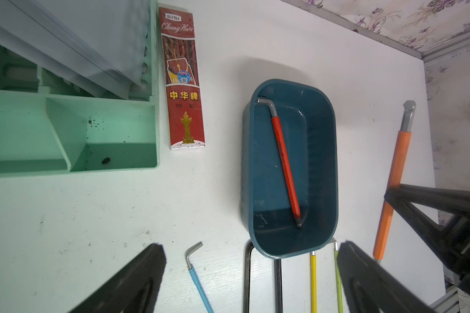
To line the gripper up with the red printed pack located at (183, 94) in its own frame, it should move 10 cm left and 3 cm up.
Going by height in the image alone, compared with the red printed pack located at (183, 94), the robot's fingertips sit lower.
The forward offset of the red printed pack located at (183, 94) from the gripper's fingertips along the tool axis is 21 cm.
